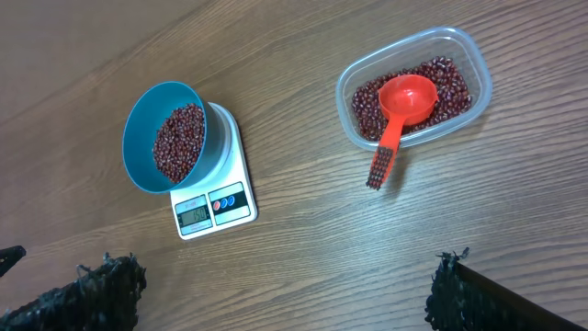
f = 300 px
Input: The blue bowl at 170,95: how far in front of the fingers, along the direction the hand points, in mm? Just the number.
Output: 401
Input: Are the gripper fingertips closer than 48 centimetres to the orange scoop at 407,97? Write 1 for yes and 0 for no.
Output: 1
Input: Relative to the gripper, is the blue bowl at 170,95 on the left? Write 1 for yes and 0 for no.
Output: 1
